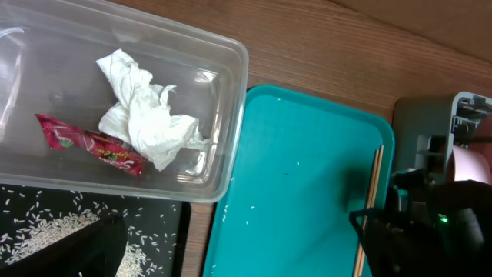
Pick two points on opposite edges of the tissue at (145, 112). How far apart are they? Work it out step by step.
Real size ≈ 8.8 cm
Opposite edges: (125, 142), (163, 86)
Size in the image = √((163 − 125)² + (142 − 86)²) = 68 px
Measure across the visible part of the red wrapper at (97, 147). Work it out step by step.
Real size ≈ 13.0 cm
Opposite edges: (42, 129), (144, 163)
Size in the image = √((144 − 42)² + (163 − 129)²) = 108 px
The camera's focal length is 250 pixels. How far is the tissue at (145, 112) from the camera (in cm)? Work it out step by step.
Depth = focal length × real size ÷ size in the image = 250 × 8.8 ÷ 68 = 32.4 cm
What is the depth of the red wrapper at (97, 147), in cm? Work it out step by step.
Depth = focal length × real size ÷ size in the image = 250 × 13.0 ÷ 108 = 30.1 cm
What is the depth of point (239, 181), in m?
0.387
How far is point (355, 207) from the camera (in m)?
0.447
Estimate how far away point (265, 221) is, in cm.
39.9
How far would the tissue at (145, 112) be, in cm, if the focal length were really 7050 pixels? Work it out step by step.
Depth = focal length × real size ÷ size in the image = 7050 × 8.8 ÷ 68 = 912.4 cm
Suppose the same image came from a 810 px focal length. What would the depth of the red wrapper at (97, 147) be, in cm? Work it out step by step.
Depth = focal length × real size ÷ size in the image = 810 × 13.0 ÷ 108 = 97.5 cm
